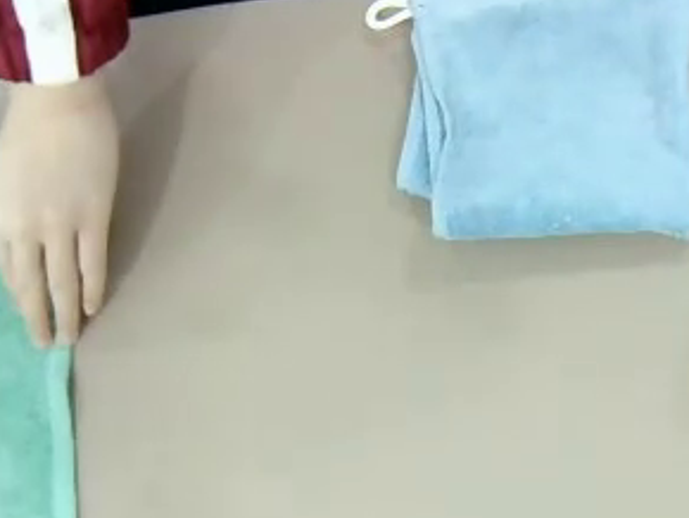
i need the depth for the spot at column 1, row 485 Maybe 58.2 centimetres.
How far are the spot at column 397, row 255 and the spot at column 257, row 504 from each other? That's roughly 17.6 centimetres.
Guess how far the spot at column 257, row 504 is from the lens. 51.6 centimetres.
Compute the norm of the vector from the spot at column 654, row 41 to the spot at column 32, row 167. It comes to 37.5 centimetres.
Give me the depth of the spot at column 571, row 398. The camera is 46.7 centimetres from the spot at column 571, row 398.
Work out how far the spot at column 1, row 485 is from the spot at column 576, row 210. I'd say 44.1 centimetres.
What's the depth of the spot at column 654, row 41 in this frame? 46.3 centimetres, roughly.
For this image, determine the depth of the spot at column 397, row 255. Looks like 51.6 centimetres.
